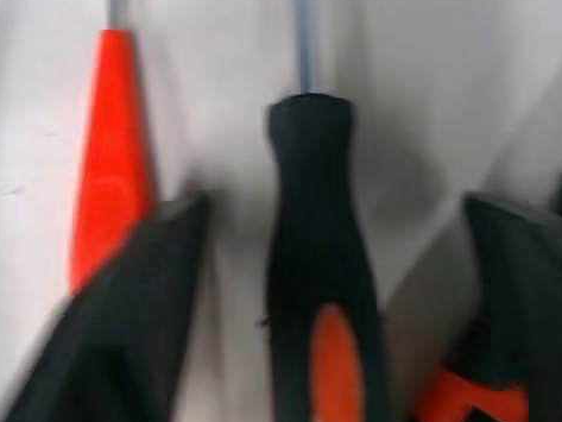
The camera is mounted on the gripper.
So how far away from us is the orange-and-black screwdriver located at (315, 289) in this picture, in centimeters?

9.5 centimeters

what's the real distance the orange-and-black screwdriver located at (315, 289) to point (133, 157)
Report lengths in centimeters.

4.7 centimeters

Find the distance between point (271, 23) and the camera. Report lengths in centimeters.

10.2 centimeters

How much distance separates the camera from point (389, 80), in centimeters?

10.4 centimeters

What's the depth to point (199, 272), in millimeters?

100 millimeters

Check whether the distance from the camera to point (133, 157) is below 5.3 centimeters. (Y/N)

N

